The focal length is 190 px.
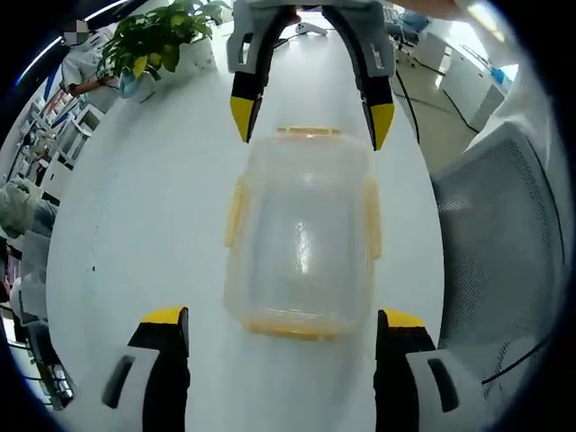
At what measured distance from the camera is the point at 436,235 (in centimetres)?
19.2

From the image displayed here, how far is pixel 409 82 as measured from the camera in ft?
4.709

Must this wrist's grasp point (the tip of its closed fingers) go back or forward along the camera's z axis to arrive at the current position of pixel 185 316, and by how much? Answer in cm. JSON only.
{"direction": "back", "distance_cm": 3.7}

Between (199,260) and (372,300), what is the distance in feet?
0.679

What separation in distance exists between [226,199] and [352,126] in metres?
0.221

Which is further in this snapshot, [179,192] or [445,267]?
[179,192]

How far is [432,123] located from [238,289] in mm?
2017

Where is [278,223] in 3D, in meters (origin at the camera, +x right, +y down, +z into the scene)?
(-0.008, 0.001, 0.220)

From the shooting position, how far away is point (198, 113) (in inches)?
12.60

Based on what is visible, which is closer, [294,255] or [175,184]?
[294,255]

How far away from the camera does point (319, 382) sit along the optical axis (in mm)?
153

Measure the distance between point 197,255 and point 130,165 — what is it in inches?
11.77

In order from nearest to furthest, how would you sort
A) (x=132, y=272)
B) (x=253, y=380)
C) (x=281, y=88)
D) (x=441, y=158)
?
(x=253, y=380) < (x=132, y=272) < (x=281, y=88) < (x=441, y=158)

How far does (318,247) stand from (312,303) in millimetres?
62

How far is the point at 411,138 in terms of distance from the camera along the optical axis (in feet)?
0.804

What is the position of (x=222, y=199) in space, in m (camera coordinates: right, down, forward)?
(-0.082, -0.030, 0.239)

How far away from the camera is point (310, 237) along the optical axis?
0.210 metres

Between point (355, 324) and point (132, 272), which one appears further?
point (132, 272)

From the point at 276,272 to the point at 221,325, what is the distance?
0.091 metres

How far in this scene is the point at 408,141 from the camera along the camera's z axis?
0.797ft

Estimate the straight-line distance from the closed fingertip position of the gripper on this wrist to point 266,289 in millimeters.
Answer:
77

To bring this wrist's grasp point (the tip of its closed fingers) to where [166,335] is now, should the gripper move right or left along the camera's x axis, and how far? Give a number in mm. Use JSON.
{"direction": "left", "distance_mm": 52}

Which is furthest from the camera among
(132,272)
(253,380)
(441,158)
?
(441,158)

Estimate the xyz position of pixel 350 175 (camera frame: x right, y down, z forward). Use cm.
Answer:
(8.5, -6.1, 23.1)

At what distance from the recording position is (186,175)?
0.864 ft

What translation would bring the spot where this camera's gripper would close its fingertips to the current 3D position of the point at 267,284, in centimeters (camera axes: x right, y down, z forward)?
(-1.6, 1.7, 7.4)

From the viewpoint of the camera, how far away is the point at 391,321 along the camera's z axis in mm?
79
